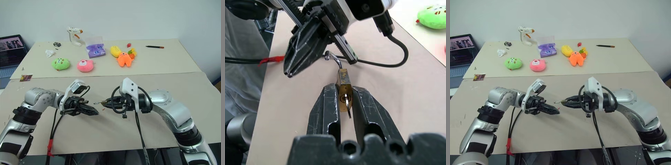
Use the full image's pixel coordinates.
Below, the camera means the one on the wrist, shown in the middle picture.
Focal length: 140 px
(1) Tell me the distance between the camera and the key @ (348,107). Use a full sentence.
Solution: The scene depth at the key @ (348,107) is 93 millimetres.
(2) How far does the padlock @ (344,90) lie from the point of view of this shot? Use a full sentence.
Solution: The padlock @ (344,90) appears at a camera distance of 93 millimetres.
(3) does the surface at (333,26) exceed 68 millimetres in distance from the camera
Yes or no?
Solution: Yes.
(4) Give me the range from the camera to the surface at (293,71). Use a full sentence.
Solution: The z-distance from the camera to the surface at (293,71) is 108 millimetres.
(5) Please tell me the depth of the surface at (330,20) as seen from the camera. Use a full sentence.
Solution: From where the picture was taken, the surface at (330,20) is about 138 millimetres away.
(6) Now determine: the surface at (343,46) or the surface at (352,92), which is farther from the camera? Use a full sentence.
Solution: Depth comparison of the surface at (343,46) and the surface at (352,92): the farther is the surface at (343,46).
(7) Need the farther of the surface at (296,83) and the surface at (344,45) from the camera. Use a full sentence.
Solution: From the camera's viewpoint, the farther of the surface at (296,83) and the surface at (344,45) is the surface at (296,83).
